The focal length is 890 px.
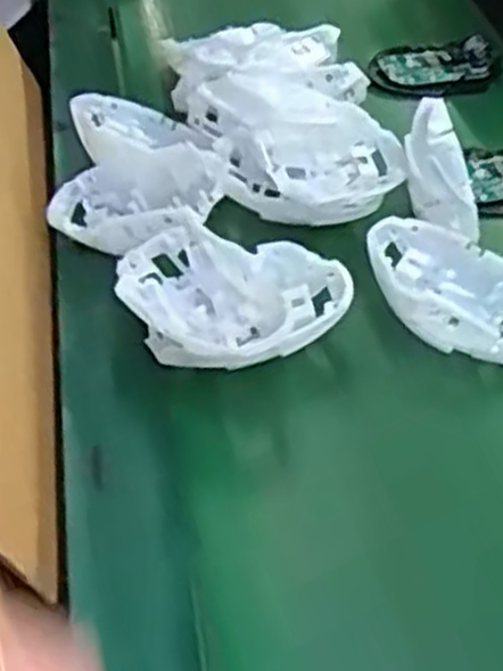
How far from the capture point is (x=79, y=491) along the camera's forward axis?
44.6 centimetres

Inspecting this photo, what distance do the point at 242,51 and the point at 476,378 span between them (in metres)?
0.277

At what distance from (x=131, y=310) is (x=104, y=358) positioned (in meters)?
0.029

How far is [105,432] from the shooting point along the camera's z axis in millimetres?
465

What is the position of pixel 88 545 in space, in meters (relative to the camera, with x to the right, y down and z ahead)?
(-0.075, 0.095, 0.433)

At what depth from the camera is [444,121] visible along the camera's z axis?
1.828 feet

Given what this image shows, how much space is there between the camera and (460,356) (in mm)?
510

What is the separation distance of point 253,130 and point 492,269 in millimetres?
177

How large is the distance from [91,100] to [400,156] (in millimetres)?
212

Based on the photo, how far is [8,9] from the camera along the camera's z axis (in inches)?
38.24

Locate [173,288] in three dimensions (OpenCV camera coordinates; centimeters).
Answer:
(-4.4, -2.8, 50.6)

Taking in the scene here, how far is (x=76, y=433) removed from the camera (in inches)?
18.34

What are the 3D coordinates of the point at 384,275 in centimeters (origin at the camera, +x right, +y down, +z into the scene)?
(7.7, -3.6, 51.2)

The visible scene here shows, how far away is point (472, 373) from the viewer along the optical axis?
19.95 inches

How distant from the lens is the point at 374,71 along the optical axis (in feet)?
2.308

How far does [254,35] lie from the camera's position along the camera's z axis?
0.604 metres
